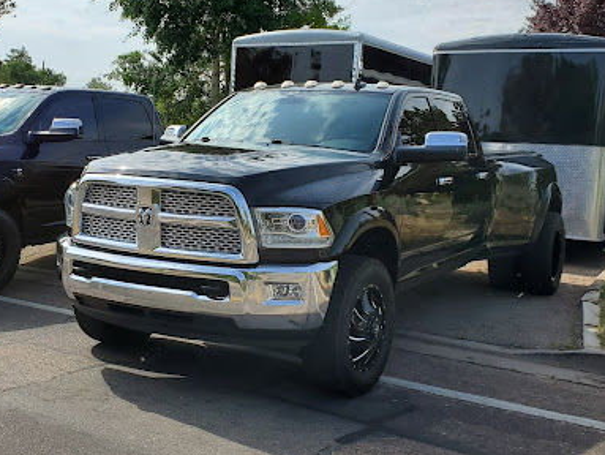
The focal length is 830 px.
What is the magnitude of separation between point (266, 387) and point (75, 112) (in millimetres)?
4922

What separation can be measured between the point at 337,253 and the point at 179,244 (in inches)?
37.7

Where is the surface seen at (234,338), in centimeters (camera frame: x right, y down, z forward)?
(-40, 65, 487)

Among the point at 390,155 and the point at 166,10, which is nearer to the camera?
the point at 390,155

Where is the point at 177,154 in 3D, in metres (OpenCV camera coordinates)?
(-0.86, -0.51, 5.68)

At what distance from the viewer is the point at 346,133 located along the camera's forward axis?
20.2 ft

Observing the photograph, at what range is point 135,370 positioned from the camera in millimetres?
5606

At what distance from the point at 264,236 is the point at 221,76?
656 inches

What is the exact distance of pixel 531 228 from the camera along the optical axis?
874 cm

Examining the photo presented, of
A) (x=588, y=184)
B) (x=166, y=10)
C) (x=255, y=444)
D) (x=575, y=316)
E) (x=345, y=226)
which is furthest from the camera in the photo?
(x=166, y=10)

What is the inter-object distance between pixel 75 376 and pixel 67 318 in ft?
5.79

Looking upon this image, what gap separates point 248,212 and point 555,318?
433 cm

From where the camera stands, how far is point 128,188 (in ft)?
16.9

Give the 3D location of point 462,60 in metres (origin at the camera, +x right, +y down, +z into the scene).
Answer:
(2.35, -2.47, 12.33)

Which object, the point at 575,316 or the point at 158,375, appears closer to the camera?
the point at 158,375

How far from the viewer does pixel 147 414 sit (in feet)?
15.6

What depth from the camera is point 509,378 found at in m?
6.10

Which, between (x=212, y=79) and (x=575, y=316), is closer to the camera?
(x=575, y=316)

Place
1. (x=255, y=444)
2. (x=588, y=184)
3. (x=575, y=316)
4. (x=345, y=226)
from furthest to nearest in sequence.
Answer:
(x=588, y=184), (x=575, y=316), (x=345, y=226), (x=255, y=444)

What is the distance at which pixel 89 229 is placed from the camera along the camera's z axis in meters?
5.43

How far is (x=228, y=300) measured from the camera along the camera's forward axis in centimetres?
481

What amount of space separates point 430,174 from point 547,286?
3209 millimetres

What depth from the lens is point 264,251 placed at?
4857 millimetres
